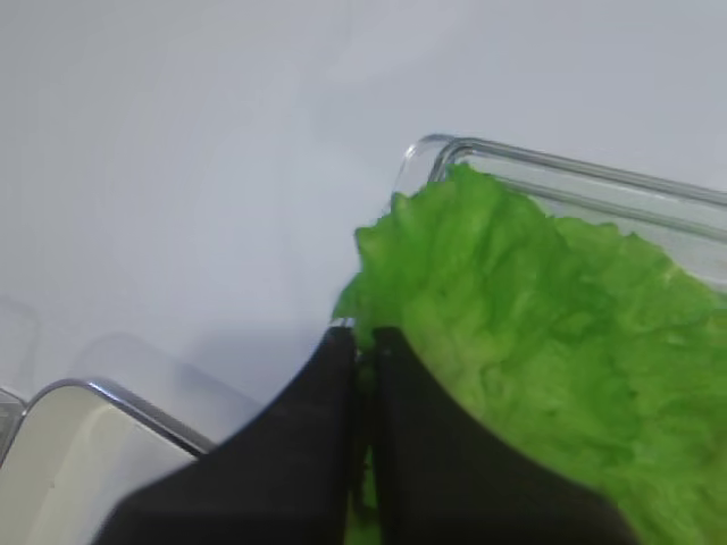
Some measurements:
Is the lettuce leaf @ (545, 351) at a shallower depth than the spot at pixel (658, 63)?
yes

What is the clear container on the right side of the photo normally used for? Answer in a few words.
Holding or storing food

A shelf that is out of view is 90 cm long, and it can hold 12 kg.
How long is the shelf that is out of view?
The shelf is 90 cm long.

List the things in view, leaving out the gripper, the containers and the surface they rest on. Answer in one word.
Lettuce

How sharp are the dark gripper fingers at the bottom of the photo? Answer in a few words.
Blurry and out of focus

